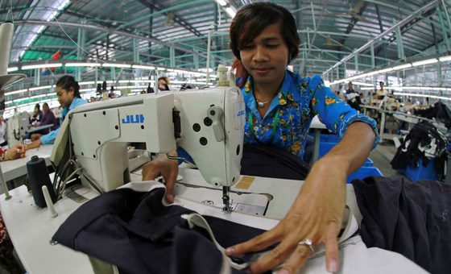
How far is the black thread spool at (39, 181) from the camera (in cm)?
87.6
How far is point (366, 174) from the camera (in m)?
1.944
